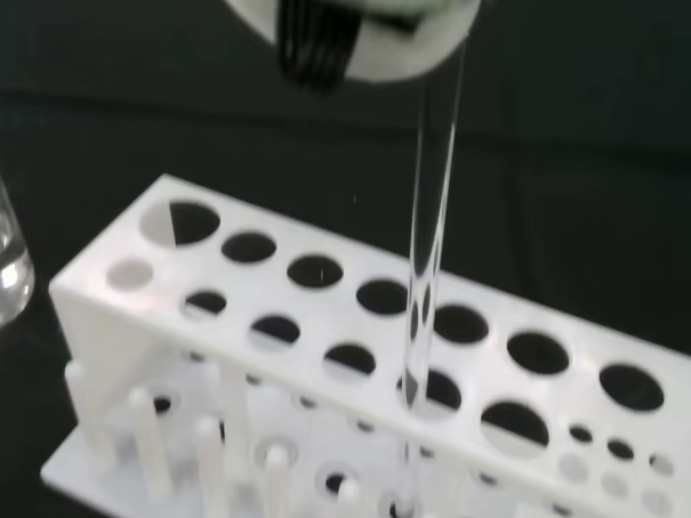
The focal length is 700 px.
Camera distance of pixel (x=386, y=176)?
44.7 centimeters.
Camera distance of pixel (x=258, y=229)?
27.9 centimeters.
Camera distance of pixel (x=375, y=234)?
40.8 centimeters.
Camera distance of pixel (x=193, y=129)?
47.0 centimeters.
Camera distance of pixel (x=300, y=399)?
31.8 centimeters.
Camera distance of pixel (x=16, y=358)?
33.2 centimeters.
